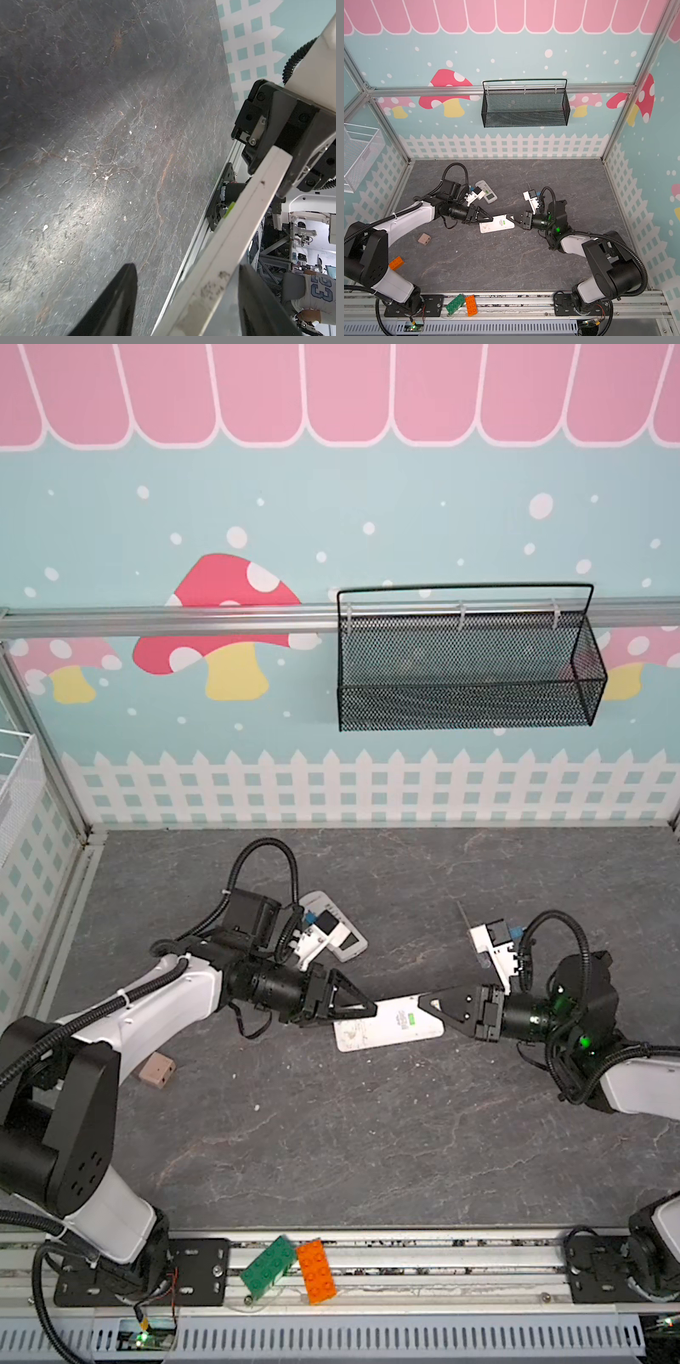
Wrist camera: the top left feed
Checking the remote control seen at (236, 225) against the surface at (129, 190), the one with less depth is the remote control seen at (236, 225).
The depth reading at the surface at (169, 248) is thirty-three centimetres.
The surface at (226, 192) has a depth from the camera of forty-nine centimetres.
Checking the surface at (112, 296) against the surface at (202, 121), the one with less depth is the surface at (112, 296).
